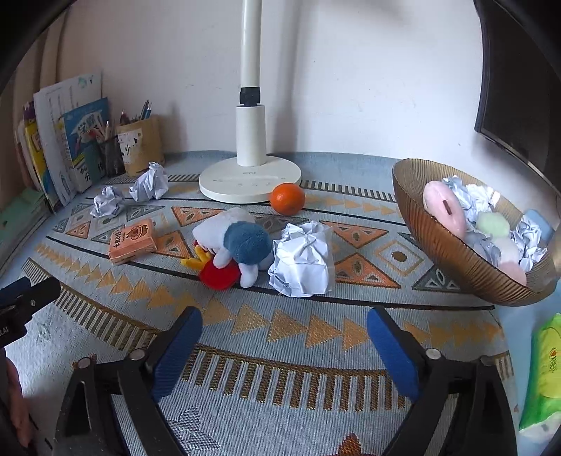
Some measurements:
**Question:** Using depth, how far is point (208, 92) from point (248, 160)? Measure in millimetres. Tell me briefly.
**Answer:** distance from point (208, 92) to point (248, 160) is roughly 182 mm

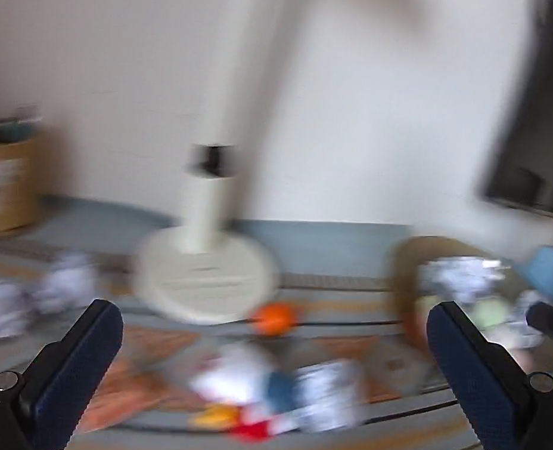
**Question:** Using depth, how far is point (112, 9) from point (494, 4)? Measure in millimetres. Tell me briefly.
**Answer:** distance from point (112, 9) to point (494, 4) is roughly 520 mm

